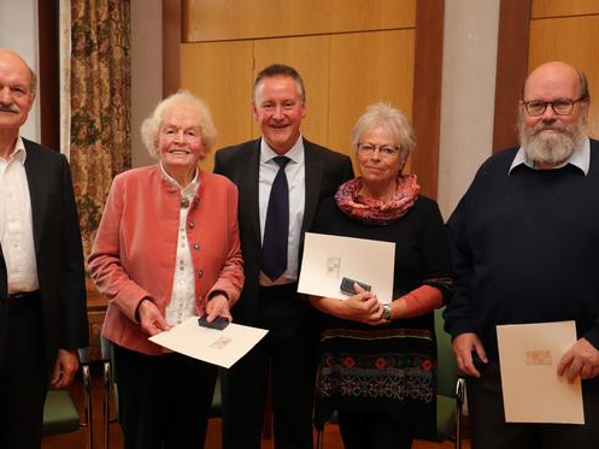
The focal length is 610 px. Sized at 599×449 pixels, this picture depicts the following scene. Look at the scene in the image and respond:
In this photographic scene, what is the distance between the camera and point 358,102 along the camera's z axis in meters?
3.81

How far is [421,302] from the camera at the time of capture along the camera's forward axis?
2.01 meters

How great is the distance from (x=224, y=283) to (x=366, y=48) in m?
2.22

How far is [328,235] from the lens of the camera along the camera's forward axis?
2061 mm

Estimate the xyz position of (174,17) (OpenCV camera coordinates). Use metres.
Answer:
(-0.87, -1.43, 4.18)

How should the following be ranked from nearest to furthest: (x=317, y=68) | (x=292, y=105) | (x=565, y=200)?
(x=565, y=200) → (x=292, y=105) → (x=317, y=68)

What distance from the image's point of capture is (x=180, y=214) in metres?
2.05

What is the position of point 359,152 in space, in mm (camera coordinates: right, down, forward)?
(209, -252, 2142)

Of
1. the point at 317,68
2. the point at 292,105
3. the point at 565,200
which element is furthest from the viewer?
the point at 317,68

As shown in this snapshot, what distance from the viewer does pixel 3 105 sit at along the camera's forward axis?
5.92 feet

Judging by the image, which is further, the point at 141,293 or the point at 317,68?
the point at 317,68

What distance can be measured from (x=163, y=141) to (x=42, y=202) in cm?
45

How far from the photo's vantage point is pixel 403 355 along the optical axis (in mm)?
2059

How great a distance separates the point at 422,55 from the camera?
355 cm

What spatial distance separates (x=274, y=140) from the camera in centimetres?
231

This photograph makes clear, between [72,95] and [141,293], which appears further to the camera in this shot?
[72,95]

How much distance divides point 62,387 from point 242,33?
8.99 ft

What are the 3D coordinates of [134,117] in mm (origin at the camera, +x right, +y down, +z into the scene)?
(-1214, -789, 4442)

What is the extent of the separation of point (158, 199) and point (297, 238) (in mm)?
536

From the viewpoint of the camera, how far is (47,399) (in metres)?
2.49

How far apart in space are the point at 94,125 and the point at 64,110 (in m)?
0.22

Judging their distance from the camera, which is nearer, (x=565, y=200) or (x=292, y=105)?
(x=565, y=200)

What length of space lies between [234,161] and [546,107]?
113 cm
